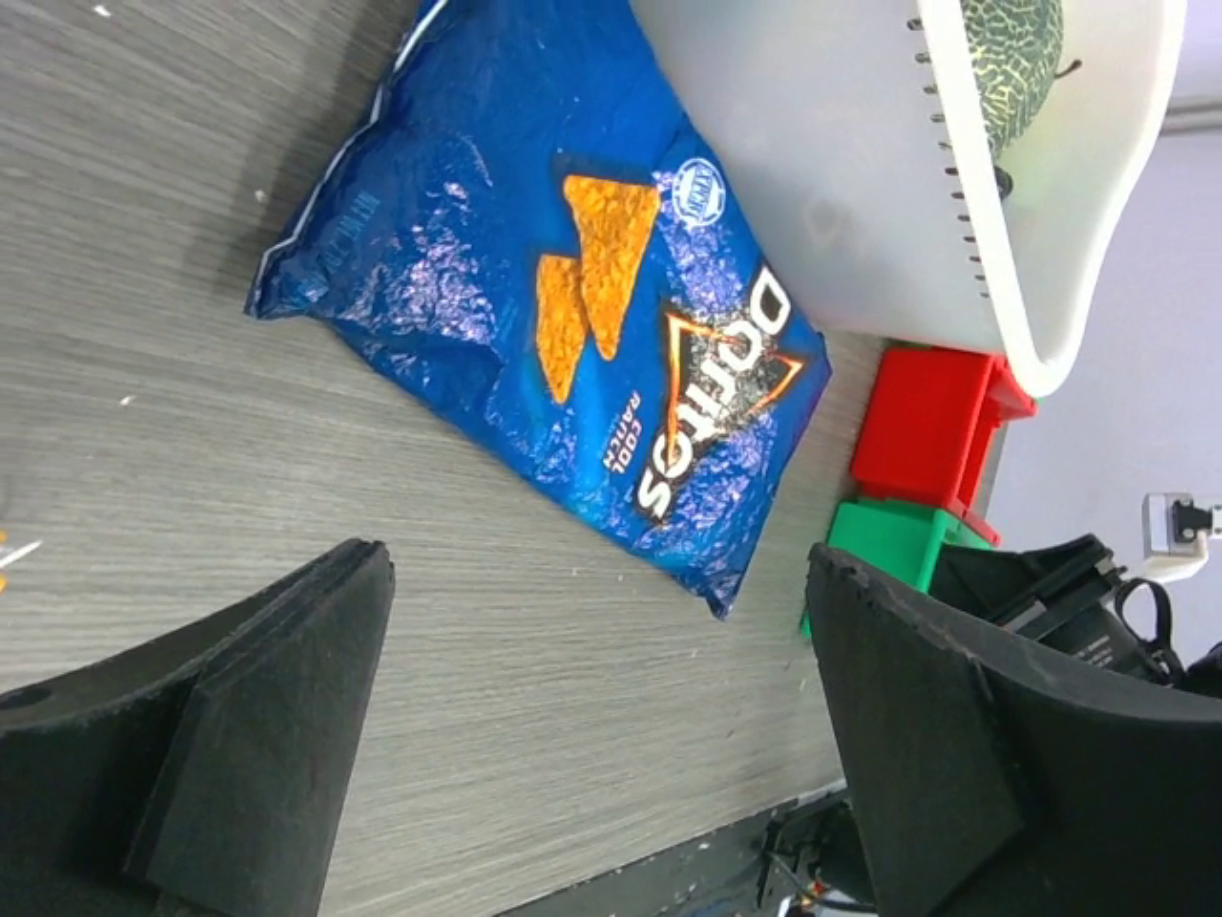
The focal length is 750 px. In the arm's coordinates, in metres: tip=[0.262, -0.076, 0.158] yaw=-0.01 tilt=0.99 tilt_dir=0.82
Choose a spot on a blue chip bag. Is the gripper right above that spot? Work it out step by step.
Blue chip bag: at (524, 239)
Where the gripper would land: (282, 453)
Offset right in the image ≈ 0.071 m
Offset up in the image ≈ 0.070 m
Image right, in the arm's axes = (cos(yaw), sin(yaw)) = (cos(-0.01), sin(-0.01)) = (1.000, -0.010)
Image up, in the arm's axes = (-sin(yaw), cos(yaw)) = (0.010, 1.000)
Move = offset right * image right + offset up * image up = 0.071 * (1.000, -0.010) + 0.070 * (0.010, 1.000) = (0.072, 0.069) m
New position = tip + move = (0.262, -0.076) + (0.072, 0.069) = (0.334, -0.007) m
Distance to move = sqrt(0.072^2 + 0.069^2) = 0.100 m
Lined up (within 0.02 m)? 0.100 >= 0.02, so no
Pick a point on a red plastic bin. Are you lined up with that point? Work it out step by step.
Red plastic bin: at (940, 402)
Where the gripper would land: (282, 453)
Offset right in the image ≈ 0.423 m
Offset up in the image ≈ -0.019 m, after correcting for the viewing angle (in raw pixels, the point is above the landing spot)
Image right, in the arm's axes = (cos(yaw), sin(yaw)) = (cos(-0.01), sin(-0.01)) = (1.000, -0.010)
Image up, in the arm's axes = (-sin(yaw), cos(yaw)) = (0.010, 1.000)
Move = offset right * image right + offset up * image up = 0.423 * (1.000, -0.010) + (-0.019) * (0.010, 1.000) = (0.423, -0.023) m
New position = tip + move = (0.262, -0.076) + (0.423, -0.023) = (0.685, -0.099) m
Distance to move = sqrt(0.423^2 + (-0.023)^2) = 0.424 m
Lined up (within 0.02 m)? 0.424 >= 0.02, so no
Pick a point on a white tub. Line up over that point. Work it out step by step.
White tub: at (837, 109)
Where the gripper would land: (282, 453)
Offset right in the image ≈ 0.164 m
Offset up in the image ≈ 0.117 m
Image right, in the arm's axes = (cos(yaw), sin(yaw)) = (cos(-0.01), sin(-0.01)) = (1.000, -0.010)
Image up, in the arm's axes = (-sin(yaw), cos(yaw)) = (0.010, 1.000)
Move = offset right * image right + offset up * image up = 0.164 * (1.000, -0.010) + 0.117 * (0.010, 1.000) = (0.165, 0.115) m
New position = tip + move = (0.262, -0.076) + (0.165, 0.115) = (0.427, 0.039) m
Distance to move = sqrt(0.165^2 + 0.115^2) = 0.201 m
Already lined up (within 0.02 m)? 0.201 >= 0.02, so no
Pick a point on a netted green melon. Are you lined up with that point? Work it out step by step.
Netted green melon: at (1016, 37)
Where the gripper would land: (282, 453)
Offset right in the image ≈ 0.287 m
Offset up in the image ≈ 0.165 m
Image right, in the arm's axes = (cos(yaw), sin(yaw)) = (cos(-0.01), sin(-0.01)) = (1.000, -0.010)
Image up, in the arm's axes = (-sin(yaw), cos(yaw)) = (0.010, 1.000)
Move = offset right * image right + offset up * image up = 0.287 * (1.000, -0.010) + 0.165 * (0.010, 1.000) = (0.289, 0.162) m
New position = tip + move = (0.262, -0.076) + (0.289, 0.162) = (0.551, 0.086) m
Distance to move = sqrt(0.289^2 + 0.162^2) = 0.331 m
Lined up (within 0.02 m)? 0.331 >= 0.02, so no
